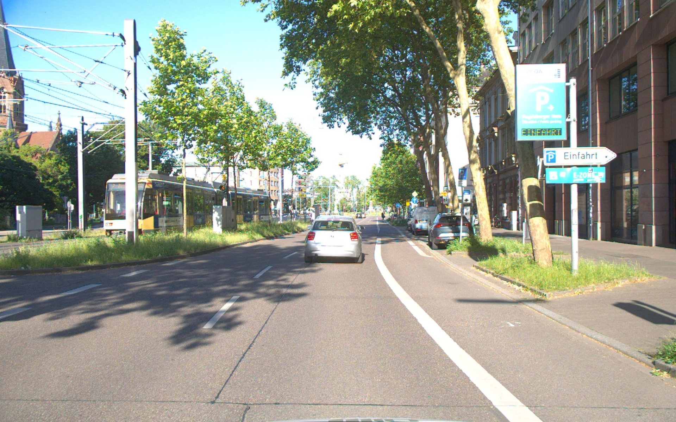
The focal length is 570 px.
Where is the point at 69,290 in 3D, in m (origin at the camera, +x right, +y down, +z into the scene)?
(-5.15, 1.49, 10.69)

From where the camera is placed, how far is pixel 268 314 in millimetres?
8480

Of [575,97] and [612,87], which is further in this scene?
[575,97]

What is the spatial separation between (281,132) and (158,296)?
31.5 meters

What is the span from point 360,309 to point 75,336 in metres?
4.15

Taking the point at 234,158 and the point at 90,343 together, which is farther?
the point at 234,158

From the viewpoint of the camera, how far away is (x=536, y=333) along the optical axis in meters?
7.42

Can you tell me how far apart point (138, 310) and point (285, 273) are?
5690 millimetres

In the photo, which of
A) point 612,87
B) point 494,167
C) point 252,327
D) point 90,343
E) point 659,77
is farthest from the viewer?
point 494,167

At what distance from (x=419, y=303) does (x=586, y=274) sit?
12.7 ft

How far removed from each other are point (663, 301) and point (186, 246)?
14714 millimetres

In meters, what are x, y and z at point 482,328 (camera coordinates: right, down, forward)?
(1.91, 1.58, 7.80)

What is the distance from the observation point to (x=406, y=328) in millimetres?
7571

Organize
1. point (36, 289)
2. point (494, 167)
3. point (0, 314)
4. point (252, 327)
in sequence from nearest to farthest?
1. point (252, 327)
2. point (0, 314)
3. point (36, 289)
4. point (494, 167)

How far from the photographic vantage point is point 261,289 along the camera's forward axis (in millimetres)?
11128

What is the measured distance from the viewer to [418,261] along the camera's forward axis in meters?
18.1

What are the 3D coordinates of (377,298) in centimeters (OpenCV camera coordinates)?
(60, 156, 1016)

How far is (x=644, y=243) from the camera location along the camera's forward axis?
22342 mm

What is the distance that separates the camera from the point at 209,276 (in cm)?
1329

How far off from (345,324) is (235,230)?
24895mm

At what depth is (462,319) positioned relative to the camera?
8.47 metres

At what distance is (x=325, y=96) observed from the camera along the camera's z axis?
36.9 m
